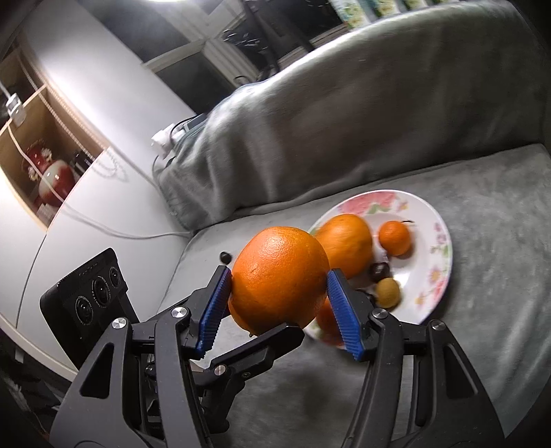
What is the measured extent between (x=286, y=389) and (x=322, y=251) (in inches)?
6.76

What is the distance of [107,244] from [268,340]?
547mm

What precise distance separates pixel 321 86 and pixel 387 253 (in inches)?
7.91

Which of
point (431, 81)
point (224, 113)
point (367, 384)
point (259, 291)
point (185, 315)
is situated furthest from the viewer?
point (224, 113)

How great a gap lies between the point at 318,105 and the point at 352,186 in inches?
5.55

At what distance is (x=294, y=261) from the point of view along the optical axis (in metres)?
0.112

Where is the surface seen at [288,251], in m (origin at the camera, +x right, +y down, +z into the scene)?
(0.007, 0.018, 0.115)

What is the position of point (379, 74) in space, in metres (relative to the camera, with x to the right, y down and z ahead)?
(0.110, -0.153, 0.170)

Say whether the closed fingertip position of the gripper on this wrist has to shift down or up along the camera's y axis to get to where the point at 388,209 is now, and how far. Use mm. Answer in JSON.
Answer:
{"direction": "up", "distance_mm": 46}

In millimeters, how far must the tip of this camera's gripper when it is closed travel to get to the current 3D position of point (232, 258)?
289

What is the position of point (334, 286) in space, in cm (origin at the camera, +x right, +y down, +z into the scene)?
(3.0, 3.6, 10.4)

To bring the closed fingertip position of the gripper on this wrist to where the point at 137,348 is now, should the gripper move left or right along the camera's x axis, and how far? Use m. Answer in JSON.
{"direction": "left", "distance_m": 0.058}

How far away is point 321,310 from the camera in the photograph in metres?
0.163

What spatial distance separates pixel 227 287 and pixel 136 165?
58.0 cm

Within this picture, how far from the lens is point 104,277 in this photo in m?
0.111

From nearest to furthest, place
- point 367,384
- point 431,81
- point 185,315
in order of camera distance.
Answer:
point 367,384
point 185,315
point 431,81

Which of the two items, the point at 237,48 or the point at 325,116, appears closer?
the point at 325,116

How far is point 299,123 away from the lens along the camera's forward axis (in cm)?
25.4

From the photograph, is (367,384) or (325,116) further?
(325,116)

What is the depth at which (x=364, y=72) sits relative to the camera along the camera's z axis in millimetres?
175

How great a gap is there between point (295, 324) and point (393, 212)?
0.569 feet

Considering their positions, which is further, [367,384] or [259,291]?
[259,291]

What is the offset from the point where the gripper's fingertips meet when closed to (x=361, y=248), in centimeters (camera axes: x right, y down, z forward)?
(7.6, -0.8, 5.2)

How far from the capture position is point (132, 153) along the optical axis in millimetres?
495

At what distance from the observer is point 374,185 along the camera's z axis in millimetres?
282

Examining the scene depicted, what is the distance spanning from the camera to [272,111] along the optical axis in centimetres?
24.9

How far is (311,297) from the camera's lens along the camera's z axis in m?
0.111
